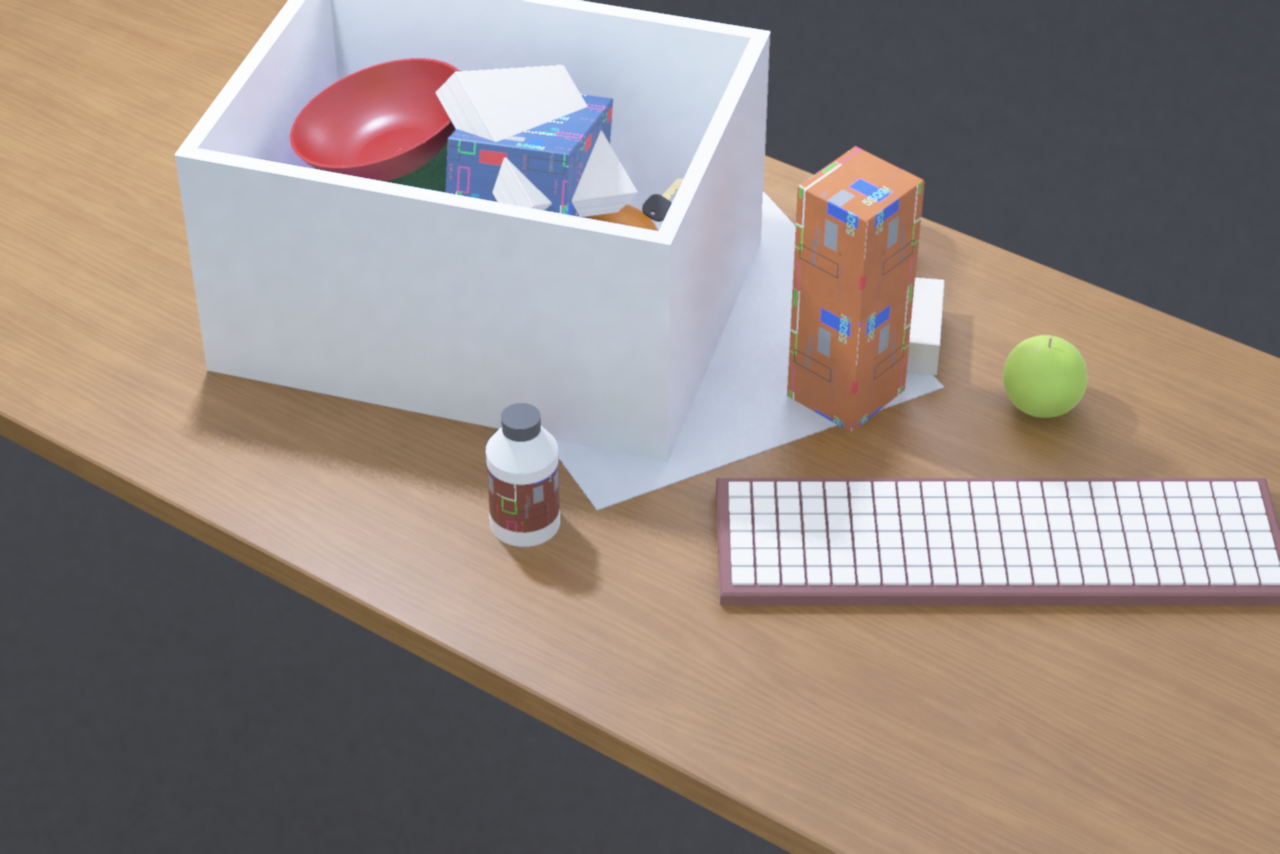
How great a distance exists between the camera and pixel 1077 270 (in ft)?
11.758

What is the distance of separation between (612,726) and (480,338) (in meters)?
0.353

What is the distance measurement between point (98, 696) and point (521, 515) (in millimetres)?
1199

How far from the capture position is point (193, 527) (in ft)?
6.570

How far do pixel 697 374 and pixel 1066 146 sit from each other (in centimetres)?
186.1

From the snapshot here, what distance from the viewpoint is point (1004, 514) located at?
77.56 inches

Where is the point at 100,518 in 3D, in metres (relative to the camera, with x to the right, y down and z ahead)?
(-0.681, 0.115, 3.205)

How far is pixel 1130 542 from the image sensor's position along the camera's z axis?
1.944 metres

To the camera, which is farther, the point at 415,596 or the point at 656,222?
the point at 656,222

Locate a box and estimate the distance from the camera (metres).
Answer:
[853, 287], 1.967 metres

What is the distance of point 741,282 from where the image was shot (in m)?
2.195

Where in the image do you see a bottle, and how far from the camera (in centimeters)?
(523, 478), 191.6 centimeters

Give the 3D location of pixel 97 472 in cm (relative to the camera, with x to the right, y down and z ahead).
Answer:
(-43.6, 3.7, 204.2)

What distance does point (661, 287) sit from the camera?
1918 millimetres

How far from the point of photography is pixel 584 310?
1.955m

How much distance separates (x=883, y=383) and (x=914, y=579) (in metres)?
0.212

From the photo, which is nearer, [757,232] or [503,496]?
[503,496]

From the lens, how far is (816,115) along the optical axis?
3867mm

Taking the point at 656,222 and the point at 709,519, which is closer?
the point at 709,519
